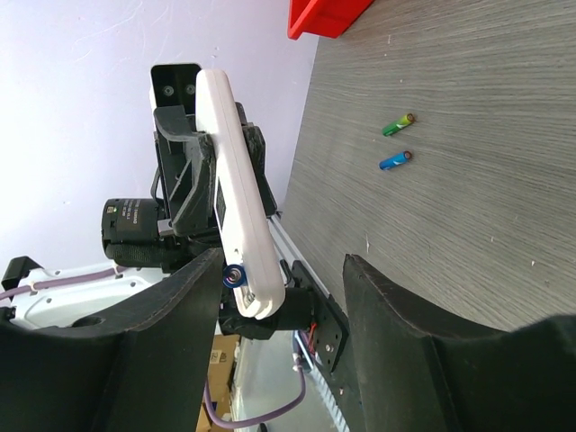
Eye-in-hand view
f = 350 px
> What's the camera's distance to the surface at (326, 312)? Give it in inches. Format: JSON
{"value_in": 18.7}
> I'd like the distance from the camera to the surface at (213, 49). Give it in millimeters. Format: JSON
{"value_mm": 630}
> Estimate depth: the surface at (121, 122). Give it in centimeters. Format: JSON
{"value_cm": 63.3}
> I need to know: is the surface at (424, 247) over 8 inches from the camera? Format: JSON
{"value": true}
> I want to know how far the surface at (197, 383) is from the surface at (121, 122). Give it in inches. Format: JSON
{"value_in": 25.0}
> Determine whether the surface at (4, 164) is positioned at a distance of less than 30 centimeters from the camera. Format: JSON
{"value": false}
